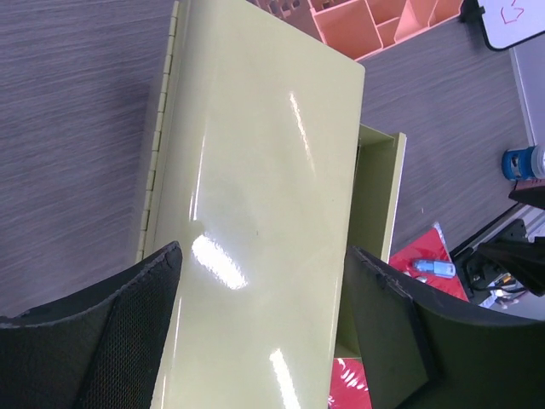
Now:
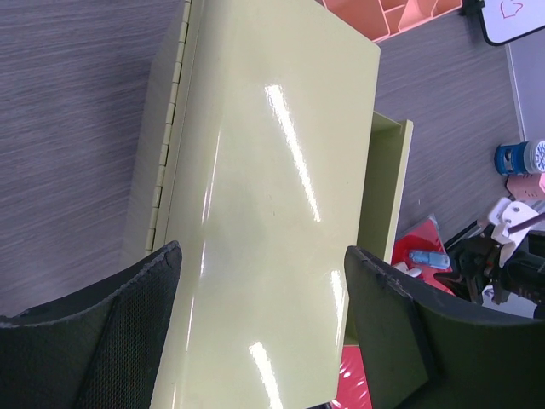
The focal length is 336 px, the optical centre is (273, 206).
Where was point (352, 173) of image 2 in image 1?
[337, 190]
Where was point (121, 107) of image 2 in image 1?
[122, 129]
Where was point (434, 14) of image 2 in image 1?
[431, 24]
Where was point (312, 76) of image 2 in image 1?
[294, 98]
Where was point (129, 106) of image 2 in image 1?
[130, 127]
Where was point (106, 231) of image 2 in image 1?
[109, 247]
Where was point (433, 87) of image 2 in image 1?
[434, 95]
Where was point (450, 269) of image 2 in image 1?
[456, 278]
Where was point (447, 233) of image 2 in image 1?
[453, 241]
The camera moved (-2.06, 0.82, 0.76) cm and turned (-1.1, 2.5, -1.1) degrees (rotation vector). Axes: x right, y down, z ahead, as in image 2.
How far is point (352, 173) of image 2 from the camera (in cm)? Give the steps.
Same point in image 1: (337, 190)
Lens distortion: small
With the camera's turn undone = (337, 190) rotated by (1.1, -2.5, 1.1) degrees = (322, 185)
Parallax in x = 322 - 352 = -30 px
Pixels from centre = 322 - 273 = 49 px
Depth = (focal length · move right - pixels from centre · move ahead) / parallax = (336 · (-2.06) - 49 · 0.76) / (-30) = (-692.16 - 37.24) / (-30) = -729.4 / (-30) = 24.3 cm
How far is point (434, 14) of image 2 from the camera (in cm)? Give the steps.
Same point in image 1: (431, 24)
Lens distortion: small
With the camera's turn undone = (431, 24) rotated by (1.1, -2.5, 1.1) degrees = (418, 22)
Parallax in x = 418 - 434 = -16 px
Pixels from centre = 418 - 273 = 145 px
Depth = (focal length · move right - pixels from centre · move ahead) / parallax = (336 · (-2.06) - 145 · 0.76) / (-16) = (-692.16 - 110.2) / (-16) = -802.36 / (-16) = 50.1 cm
